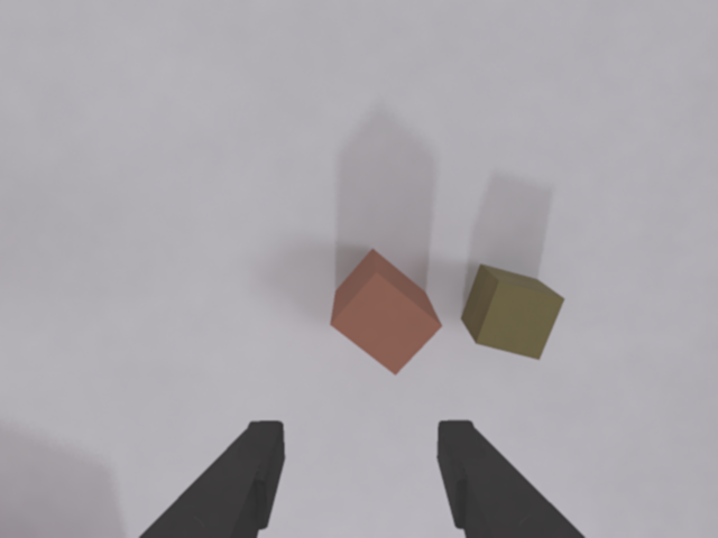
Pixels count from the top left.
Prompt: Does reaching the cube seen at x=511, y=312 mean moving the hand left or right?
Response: Right

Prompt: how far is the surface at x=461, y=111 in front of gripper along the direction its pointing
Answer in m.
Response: ~0.111 m

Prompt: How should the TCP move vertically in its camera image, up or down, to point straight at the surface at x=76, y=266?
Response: Up

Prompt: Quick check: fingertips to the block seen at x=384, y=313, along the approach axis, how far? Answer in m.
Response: ~0.071 m

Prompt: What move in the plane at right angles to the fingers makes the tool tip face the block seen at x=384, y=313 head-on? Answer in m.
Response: 0.009 m right and 0.006 m up

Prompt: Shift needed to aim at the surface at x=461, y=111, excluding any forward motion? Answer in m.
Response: 0.043 m right and 0.084 m up

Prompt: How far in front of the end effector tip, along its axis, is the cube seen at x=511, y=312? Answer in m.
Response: ~0.085 m

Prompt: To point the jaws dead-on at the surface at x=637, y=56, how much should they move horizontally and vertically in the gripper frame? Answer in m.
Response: 0.115 m right and 0.105 m up

